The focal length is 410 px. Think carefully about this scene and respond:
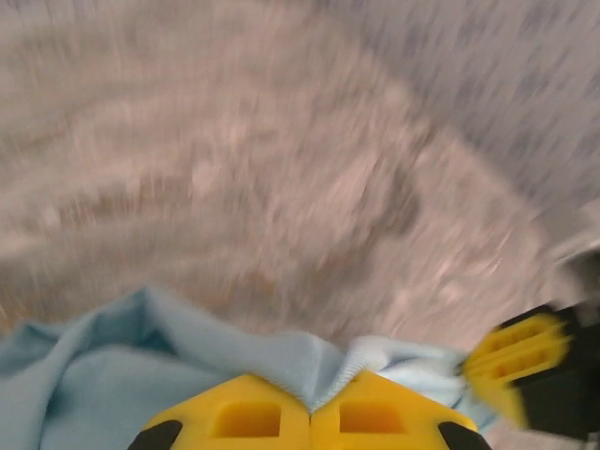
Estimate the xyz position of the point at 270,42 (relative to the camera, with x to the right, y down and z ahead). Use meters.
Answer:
(-0.039, -0.246, 0.550)

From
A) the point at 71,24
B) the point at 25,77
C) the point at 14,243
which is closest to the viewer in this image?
the point at 14,243

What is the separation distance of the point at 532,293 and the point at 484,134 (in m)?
0.266

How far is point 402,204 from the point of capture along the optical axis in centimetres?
49.4

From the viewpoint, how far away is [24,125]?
367 millimetres

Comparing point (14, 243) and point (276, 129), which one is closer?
point (14, 243)

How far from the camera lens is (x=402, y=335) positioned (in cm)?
40.7

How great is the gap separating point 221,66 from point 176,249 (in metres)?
0.250

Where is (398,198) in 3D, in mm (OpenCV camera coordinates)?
(119, -32, 497)

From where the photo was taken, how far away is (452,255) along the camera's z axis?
48.5cm

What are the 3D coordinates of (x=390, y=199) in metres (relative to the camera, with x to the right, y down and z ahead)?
(0.109, -0.030, 0.491)

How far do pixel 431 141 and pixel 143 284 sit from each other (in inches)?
16.83

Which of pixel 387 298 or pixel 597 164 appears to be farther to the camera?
pixel 597 164

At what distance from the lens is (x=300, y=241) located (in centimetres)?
41.6

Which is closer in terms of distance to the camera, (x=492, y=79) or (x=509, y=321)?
(x=509, y=321)

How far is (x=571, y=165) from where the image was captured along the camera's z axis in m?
0.581

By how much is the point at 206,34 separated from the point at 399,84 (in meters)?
0.287

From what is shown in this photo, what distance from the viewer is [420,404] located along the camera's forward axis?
6.8 centimetres

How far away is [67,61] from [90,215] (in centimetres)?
18.3

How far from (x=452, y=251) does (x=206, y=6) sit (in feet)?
1.457

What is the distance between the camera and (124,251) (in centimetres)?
34.7

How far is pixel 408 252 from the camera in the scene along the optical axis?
462 mm

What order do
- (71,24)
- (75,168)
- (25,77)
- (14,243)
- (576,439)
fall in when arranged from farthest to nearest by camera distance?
(71,24) → (25,77) → (75,168) → (14,243) → (576,439)
